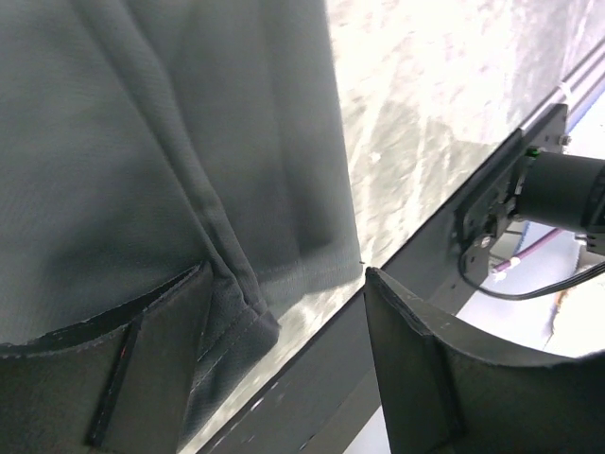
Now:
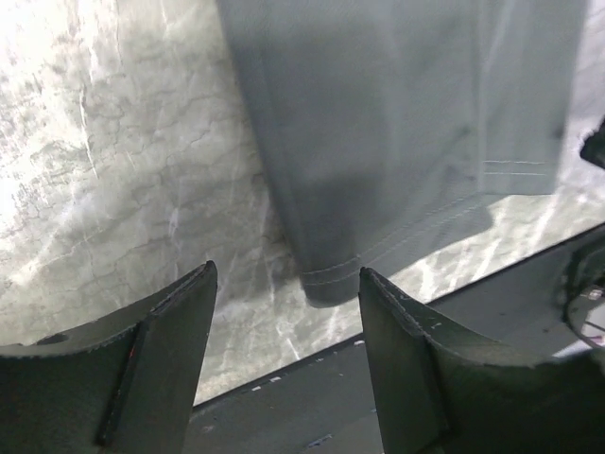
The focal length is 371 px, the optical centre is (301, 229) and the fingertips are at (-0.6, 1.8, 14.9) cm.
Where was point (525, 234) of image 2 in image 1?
[401, 202]
